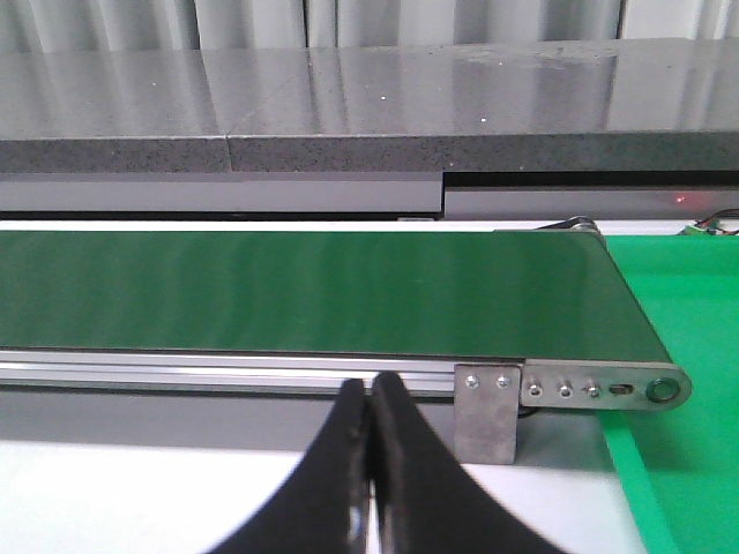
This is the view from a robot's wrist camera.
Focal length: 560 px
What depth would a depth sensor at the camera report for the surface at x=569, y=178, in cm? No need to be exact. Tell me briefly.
Looks like 57 centimetres.
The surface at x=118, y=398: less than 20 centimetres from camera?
No
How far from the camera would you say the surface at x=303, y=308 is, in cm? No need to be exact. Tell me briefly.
Maybe 34 centimetres.
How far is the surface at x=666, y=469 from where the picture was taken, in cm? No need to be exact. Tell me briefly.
Around 30 centimetres.
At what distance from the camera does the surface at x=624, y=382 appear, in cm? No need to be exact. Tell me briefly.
Maybe 28 centimetres.
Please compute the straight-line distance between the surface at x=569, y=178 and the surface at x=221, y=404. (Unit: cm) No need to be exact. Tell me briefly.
Looks like 40 centimetres.
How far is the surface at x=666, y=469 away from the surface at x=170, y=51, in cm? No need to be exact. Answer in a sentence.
I get 109 centimetres.
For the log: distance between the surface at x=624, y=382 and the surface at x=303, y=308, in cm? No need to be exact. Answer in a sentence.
My estimate is 18 centimetres.
